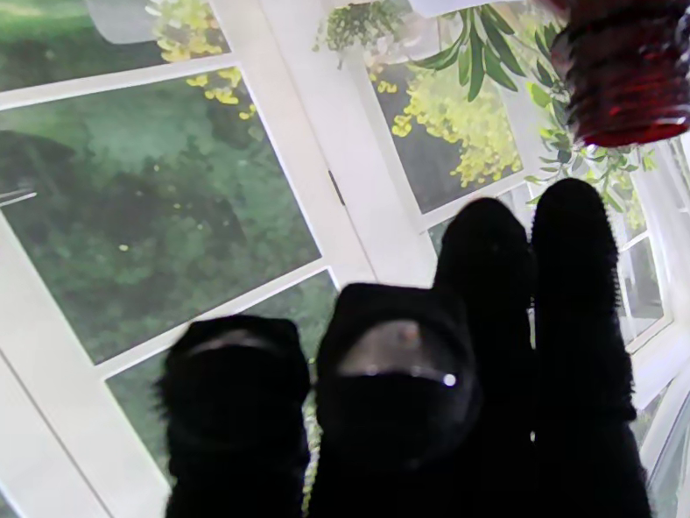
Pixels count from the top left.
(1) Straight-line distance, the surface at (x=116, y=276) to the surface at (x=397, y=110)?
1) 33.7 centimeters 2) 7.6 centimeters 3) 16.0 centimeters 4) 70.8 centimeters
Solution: 1
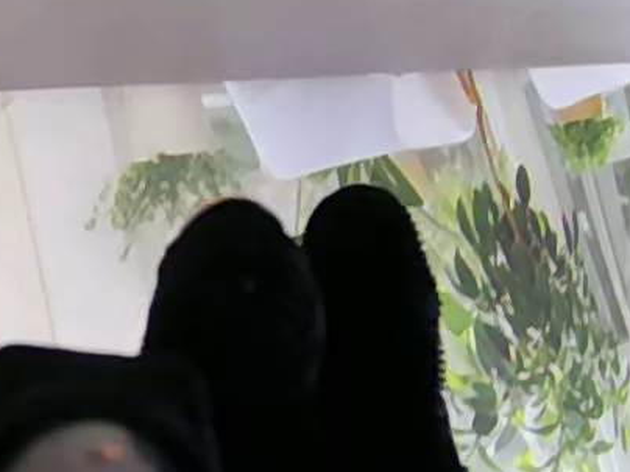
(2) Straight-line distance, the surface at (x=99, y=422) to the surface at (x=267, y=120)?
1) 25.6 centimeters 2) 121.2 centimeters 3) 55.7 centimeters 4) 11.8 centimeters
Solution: 3
